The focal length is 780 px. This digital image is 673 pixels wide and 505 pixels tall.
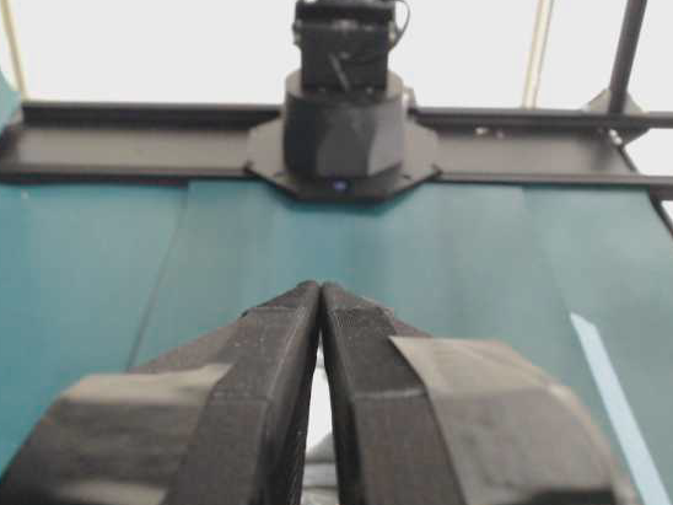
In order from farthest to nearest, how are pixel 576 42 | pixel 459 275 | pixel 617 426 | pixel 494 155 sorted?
pixel 576 42 → pixel 494 155 → pixel 459 275 → pixel 617 426

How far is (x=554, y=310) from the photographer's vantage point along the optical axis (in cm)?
57.4

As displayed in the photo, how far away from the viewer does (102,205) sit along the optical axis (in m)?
0.71

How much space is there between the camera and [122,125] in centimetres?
86.1

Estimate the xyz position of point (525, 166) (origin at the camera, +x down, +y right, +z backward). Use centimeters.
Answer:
(-8.8, 19.2, -79.6)

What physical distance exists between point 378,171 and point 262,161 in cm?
11.5

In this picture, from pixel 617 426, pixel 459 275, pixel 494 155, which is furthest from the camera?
pixel 494 155

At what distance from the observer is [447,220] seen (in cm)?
69.3

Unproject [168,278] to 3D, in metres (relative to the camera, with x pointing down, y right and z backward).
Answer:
(0.020, -0.127, -0.592)

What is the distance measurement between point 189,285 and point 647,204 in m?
0.45

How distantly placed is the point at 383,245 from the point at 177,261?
0.17 m

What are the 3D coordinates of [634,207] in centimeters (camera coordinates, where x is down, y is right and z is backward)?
(-4.4, 28.6, -74.8)

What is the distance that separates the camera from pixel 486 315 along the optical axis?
0.57 metres

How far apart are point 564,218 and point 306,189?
0.783 ft

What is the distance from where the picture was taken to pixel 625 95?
2.975 feet

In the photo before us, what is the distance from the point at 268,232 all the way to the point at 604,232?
0.30 metres

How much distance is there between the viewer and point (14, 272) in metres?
0.60

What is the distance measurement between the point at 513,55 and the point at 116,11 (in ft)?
1.86

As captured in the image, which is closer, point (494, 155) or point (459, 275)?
point (459, 275)

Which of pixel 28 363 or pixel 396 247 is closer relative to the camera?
pixel 28 363

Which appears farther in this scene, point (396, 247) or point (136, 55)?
point (136, 55)

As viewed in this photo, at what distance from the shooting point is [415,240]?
66.1 centimetres

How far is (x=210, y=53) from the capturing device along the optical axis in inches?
44.78
